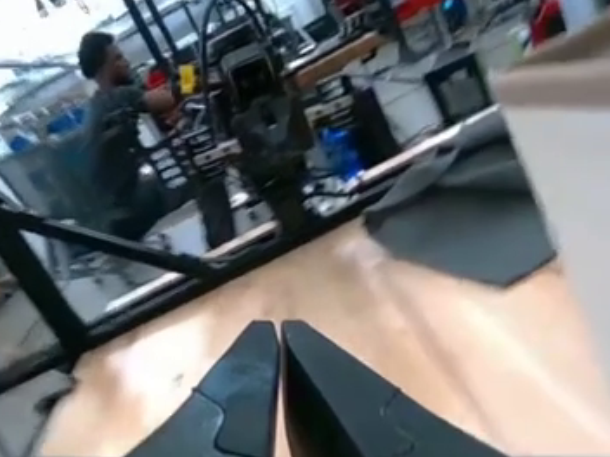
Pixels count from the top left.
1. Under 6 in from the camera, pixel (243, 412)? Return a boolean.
True
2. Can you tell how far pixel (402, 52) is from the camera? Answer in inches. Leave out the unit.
194.1
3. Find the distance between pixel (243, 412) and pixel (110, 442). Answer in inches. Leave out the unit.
20.4
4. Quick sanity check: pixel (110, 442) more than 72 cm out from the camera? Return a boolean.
False
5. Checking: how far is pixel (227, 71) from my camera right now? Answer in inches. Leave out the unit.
23.1
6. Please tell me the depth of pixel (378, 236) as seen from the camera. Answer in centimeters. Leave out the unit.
66.9
